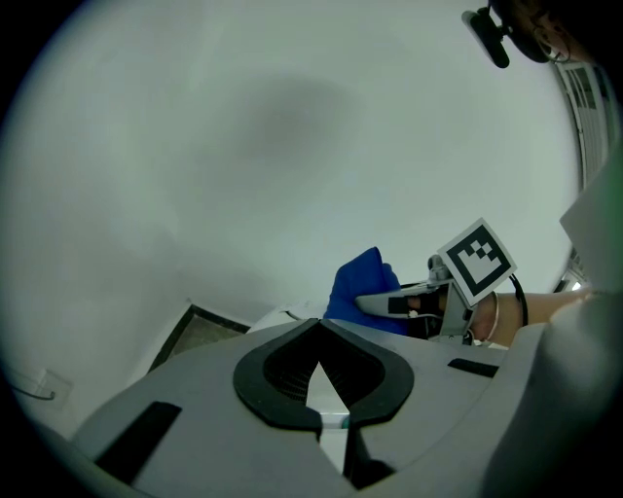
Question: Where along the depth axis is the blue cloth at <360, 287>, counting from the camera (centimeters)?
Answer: Maybe 20.2 centimeters.

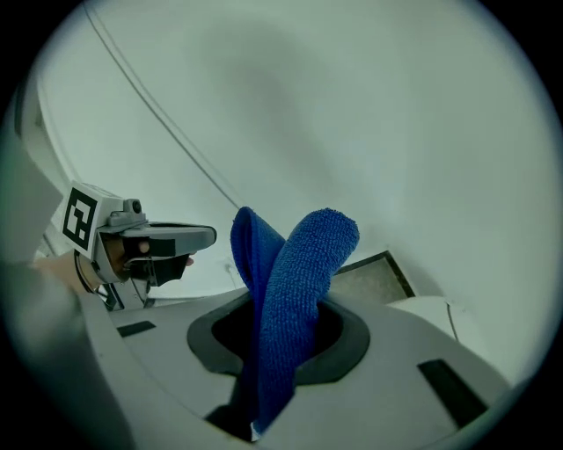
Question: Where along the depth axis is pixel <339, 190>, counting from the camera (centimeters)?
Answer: Maybe 47.2 centimeters.

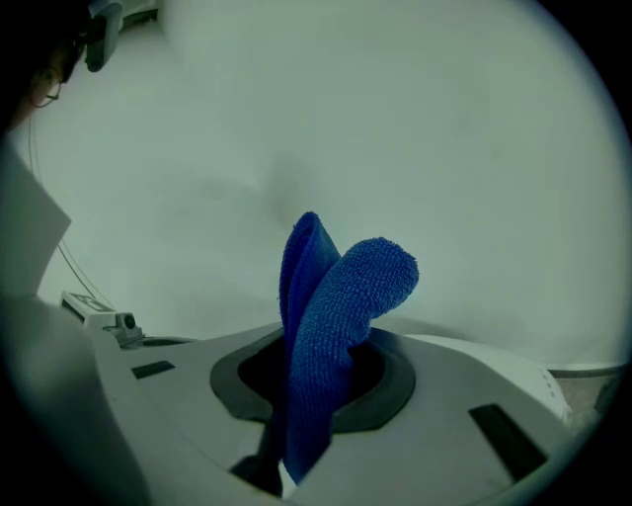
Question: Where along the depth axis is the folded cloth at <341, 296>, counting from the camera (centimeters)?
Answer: Maybe 6.6 centimeters.

